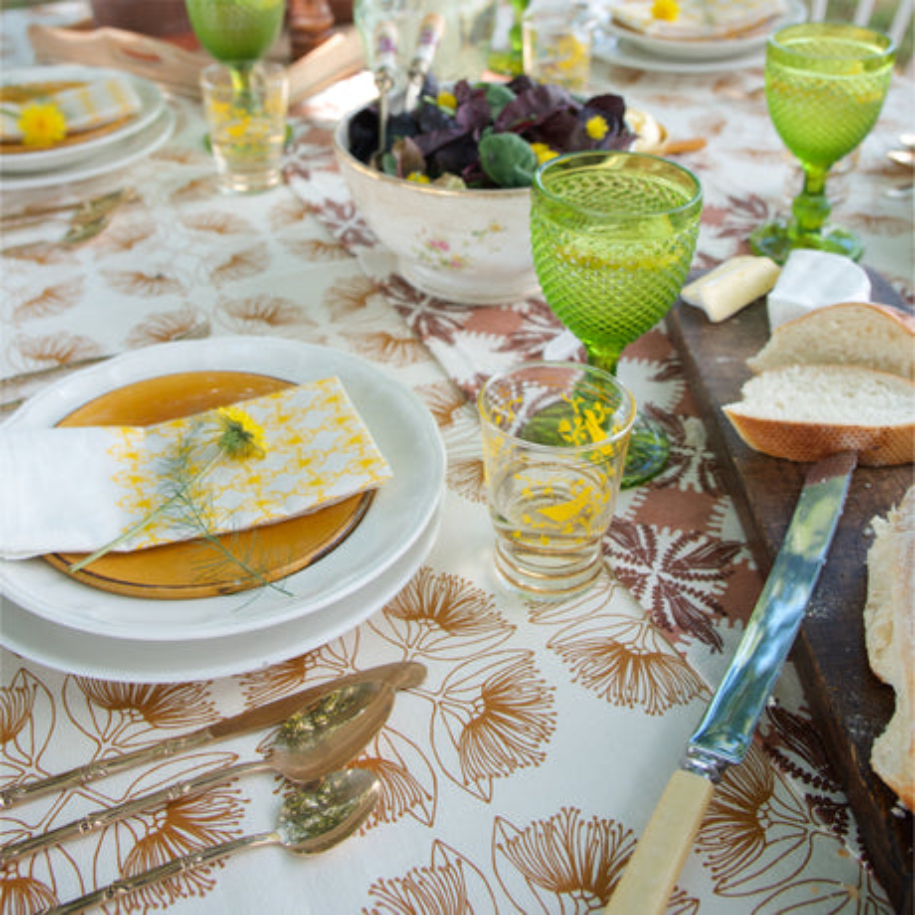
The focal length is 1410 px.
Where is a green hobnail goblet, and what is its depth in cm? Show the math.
Location: (615, 259)
Edges: (603, 152), (635, 482)
Span in the image = sqrt((635 - 603)^2 + (482 - 152)^2) = 332 px
Physical span ≈ 17.4 cm
Depth = focal length * physical span / span in the image = 1410 * 17.4 / 332 = 73.9 cm
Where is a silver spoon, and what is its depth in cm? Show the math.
Location: (384, 82)
Edges: (378, 168), (388, 22)
Span in the image = sqrt((388 - 378)^2 + (168 - 22)^2) = 146 px
Physical span ≈ 9.8 cm
Depth = focal length * physical span / span in the image = 1410 * 9.8 / 146 = 94.6 cm
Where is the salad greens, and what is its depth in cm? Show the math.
Location: (490, 132)
Edges: (351, 146), (623, 120)
Span in the image = sqrt((623 - 351)^2 + (146 - 120)^2) = 273 px
Physical span ≈ 17.2 cm
Depth = focal length * physical span / span in the image = 1410 * 17.2 / 273 = 88.8 cm
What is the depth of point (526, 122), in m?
0.882
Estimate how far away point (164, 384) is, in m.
0.765
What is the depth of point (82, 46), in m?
1.282
